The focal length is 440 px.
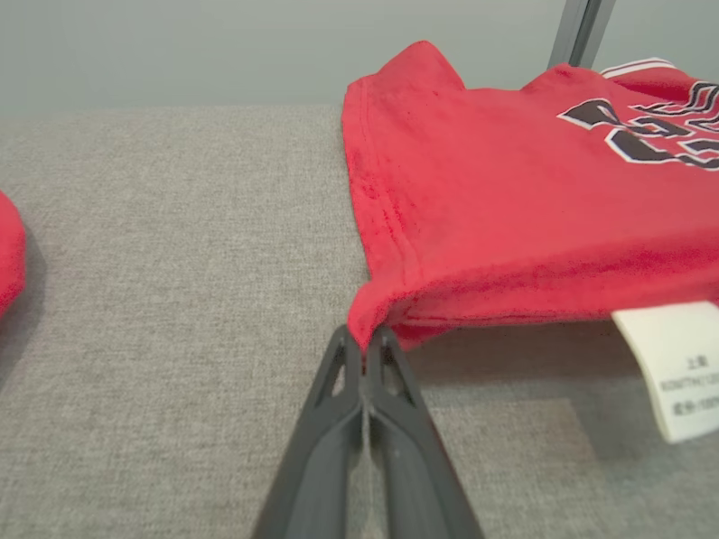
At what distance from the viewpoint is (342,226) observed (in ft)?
0.620

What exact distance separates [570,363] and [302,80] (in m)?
0.534

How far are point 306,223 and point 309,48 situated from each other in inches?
17.29

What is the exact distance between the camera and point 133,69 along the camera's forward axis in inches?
21.75

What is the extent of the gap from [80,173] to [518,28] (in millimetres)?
529

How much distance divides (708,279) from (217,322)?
149 mm

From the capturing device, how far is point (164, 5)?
1.686 feet

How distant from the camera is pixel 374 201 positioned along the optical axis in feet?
0.642

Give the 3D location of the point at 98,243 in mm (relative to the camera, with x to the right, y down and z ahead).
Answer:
(-107, -10, 183)

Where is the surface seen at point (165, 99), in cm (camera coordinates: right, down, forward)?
(-24.4, -21.3, 57.9)

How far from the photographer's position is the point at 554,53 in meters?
0.578

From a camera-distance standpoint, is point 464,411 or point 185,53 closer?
point 464,411

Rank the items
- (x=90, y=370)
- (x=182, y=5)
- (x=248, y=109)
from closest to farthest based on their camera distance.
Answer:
(x=90, y=370) < (x=248, y=109) < (x=182, y=5)

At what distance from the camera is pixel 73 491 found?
107mm

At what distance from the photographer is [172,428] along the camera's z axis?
0.393 feet

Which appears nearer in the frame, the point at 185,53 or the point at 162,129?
the point at 162,129

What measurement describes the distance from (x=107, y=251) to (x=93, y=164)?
0.087 m

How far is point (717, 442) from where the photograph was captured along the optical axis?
115 mm

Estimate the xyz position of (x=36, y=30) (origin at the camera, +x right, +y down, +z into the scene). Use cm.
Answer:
(-36.6, -27.2, 51.6)

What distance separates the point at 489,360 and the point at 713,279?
0.217ft

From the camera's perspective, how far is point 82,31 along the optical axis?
1.712 feet

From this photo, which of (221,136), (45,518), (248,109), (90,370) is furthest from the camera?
(248,109)
